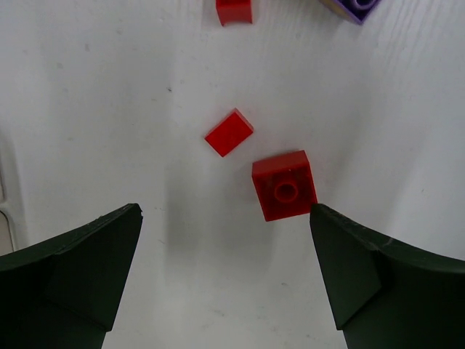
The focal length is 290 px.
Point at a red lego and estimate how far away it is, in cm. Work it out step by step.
Position in the image: (283, 181)
Edges: (277, 156), (291, 216)
Size in pixels = sqrt((291 - 277)**2 + (216 - 156)**2) = 62 px
Physical size ~ 3.5 cm
Depth = focal length * physical size / size in pixels = 290 * 3.5 / 62 = 16.4 cm
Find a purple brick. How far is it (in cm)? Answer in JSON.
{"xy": [356, 11], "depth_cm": 12.0}
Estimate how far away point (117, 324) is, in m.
0.260
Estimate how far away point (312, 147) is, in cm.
16.8
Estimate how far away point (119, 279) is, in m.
0.125
